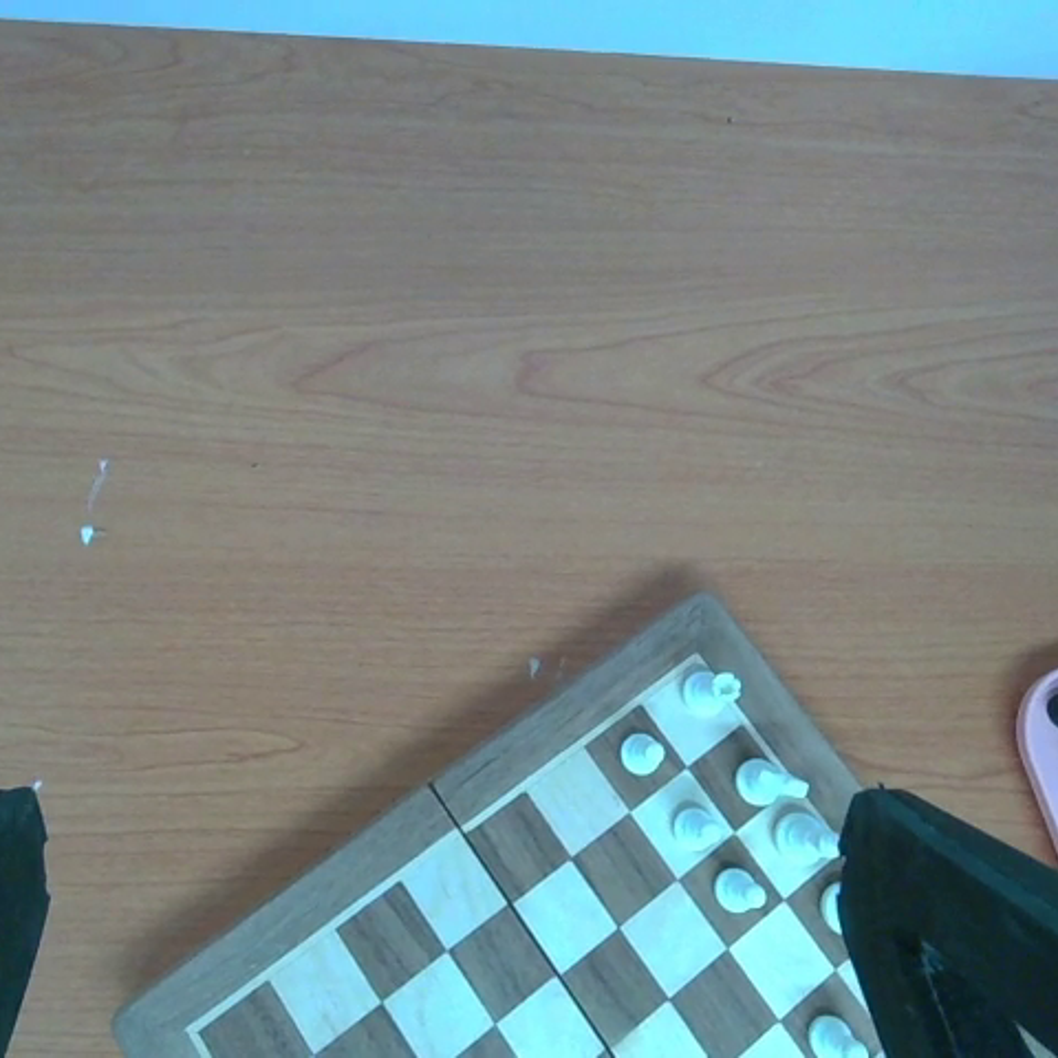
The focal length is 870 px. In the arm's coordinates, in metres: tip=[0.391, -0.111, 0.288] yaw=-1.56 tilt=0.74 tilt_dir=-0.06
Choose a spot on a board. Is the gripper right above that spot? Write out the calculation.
Board: pixel (521, 913)
Spot straight below the gripper: (398, 817)
Gap right in the picture ≈ 0.047 m
Gap up in the picture ≈ -0.036 m
Picture right, in the arm's axes = (cos(yaw), sin(yaw)) = (cos(-1.56), sin(-1.56)) = (0.011, -1.000)
Picture up, in the arm's axes = (-sin(yaw), cos(yaw)) = (1.000, 0.011)
Move = gap right × picture right + gap up × picture up = 0.047 × (0.011, -1.000) + (-0.036) × (1.000, 0.011) = (-0.035, -0.047) m
Target = tip + move = (0.391, -0.111) + (-0.035, -0.047) = (0.356, -0.158) m
Distance to move = √((-0.035)² + (-0.047)²) = 0.059 m
Lined up (within 0.02 m)? 0.059 ≥ 0.02, so no
